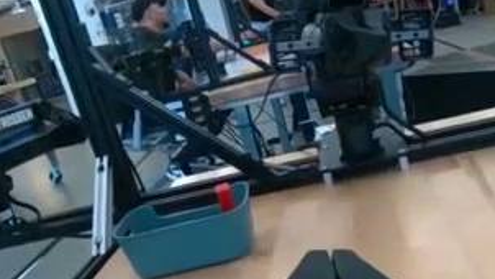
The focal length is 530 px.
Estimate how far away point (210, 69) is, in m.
2.199
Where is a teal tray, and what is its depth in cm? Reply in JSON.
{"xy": [172, 243], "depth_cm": 57.0}
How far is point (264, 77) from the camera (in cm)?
201.3
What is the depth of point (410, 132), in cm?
76.6
